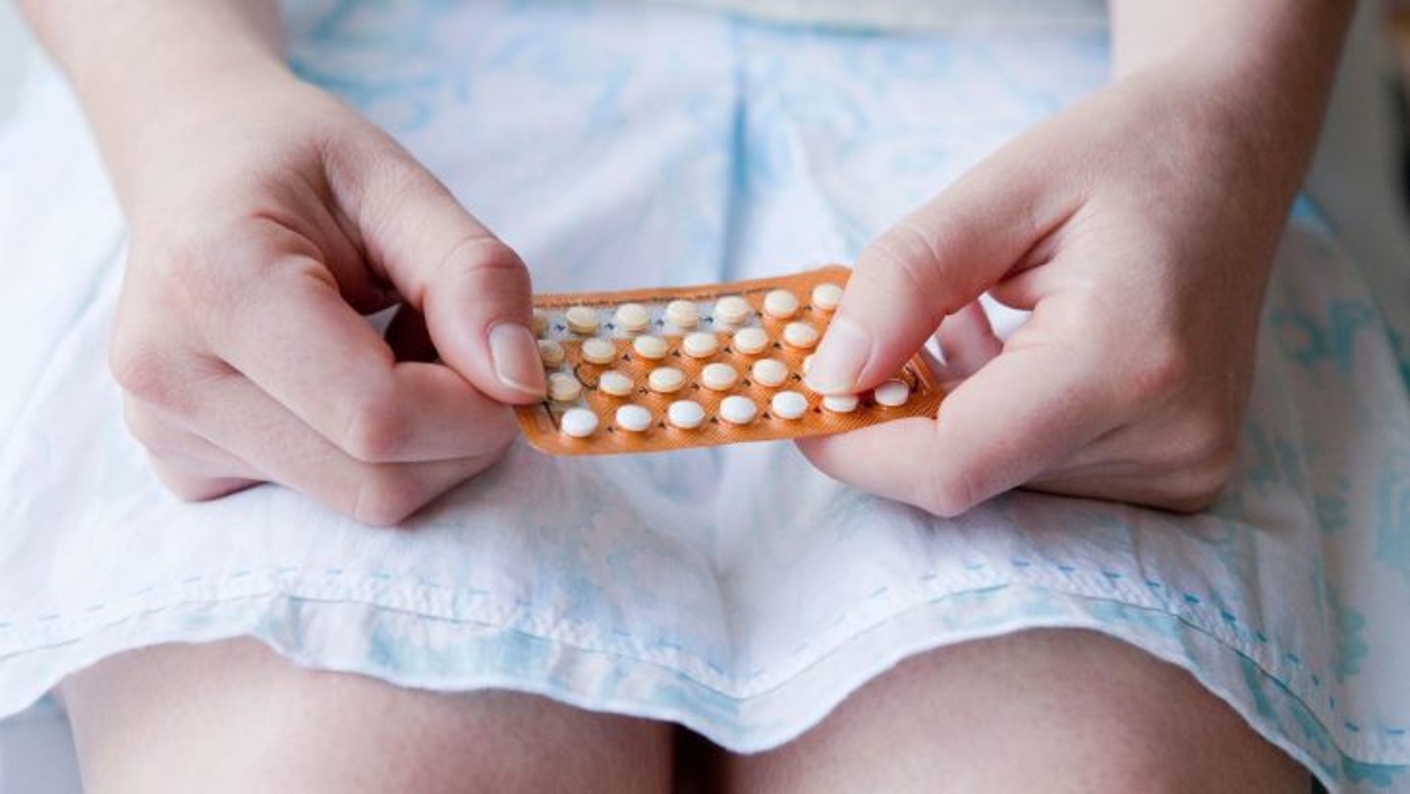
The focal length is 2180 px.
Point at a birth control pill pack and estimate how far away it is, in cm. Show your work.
Location: (700, 369)
Endpoints: (545, 369), (924, 362)
Size in the image = sqrt((924 - 545)^2 + (369 - 362)^2) = 379 px
Real size ≈ 7.4 cm
Depth = focal length * real size / size in the image = 2180 * 7.4 / 379 = 42.6 cm
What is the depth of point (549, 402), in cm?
41.4
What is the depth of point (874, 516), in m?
0.423
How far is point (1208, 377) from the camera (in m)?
0.424
